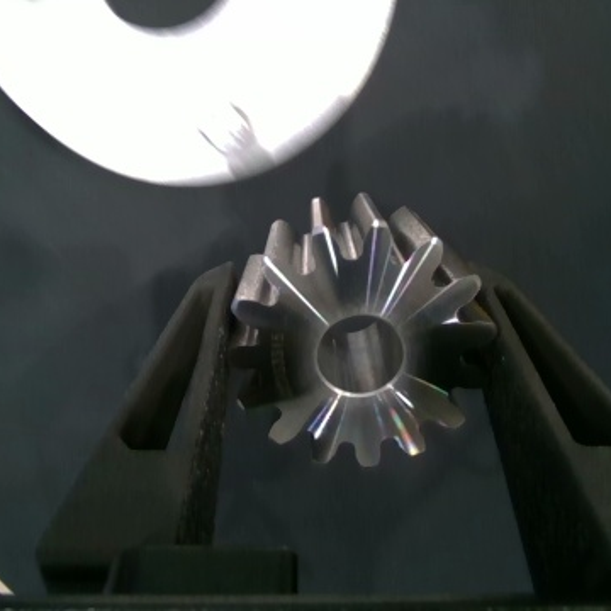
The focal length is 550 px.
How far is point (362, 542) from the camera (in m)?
0.243
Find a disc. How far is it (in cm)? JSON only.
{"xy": [190, 102], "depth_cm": 18.1}
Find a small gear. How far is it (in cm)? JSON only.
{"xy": [352, 323], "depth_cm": 10.4}
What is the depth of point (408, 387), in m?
0.104
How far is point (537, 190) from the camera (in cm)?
19.6
